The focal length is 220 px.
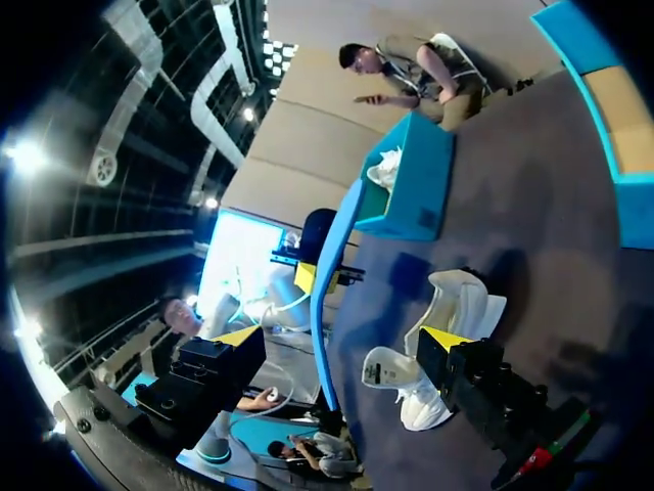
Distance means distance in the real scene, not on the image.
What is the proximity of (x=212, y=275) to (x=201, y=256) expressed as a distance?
4.518 m

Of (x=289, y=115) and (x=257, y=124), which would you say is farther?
(x=257, y=124)

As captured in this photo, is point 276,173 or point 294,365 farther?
point 276,173

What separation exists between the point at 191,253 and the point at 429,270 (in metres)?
6.441

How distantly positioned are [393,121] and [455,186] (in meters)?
2.331

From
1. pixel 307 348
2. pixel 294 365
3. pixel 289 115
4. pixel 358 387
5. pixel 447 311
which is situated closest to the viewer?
pixel 447 311

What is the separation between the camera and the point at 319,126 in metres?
2.176

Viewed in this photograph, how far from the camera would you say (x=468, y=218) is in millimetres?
378

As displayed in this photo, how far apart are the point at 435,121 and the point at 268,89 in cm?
547.4

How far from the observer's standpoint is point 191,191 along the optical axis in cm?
439.5

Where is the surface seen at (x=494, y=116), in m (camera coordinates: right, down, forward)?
(0.343, -0.305, 0.321)

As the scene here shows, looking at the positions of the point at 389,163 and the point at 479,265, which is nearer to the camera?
the point at 479,265

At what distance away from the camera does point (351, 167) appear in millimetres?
2311

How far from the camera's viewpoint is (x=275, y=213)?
1997mm

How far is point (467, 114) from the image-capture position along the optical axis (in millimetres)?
771

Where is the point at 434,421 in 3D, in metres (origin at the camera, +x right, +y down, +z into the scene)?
(0.150, 0.276, 0.242)

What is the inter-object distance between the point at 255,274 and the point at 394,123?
7.595 ft

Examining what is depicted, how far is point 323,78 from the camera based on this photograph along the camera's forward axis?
193.7 cm

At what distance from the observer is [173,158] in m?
3.349

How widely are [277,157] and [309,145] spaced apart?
0.374 metres

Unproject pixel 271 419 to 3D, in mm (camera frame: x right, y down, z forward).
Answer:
(-899, 2143, 2012)

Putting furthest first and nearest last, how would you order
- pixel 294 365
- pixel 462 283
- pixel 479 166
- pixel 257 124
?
pixel 257 124 > pixel 294 365 > pixel 479 166 > pixel 462 283

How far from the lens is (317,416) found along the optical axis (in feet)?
6.918
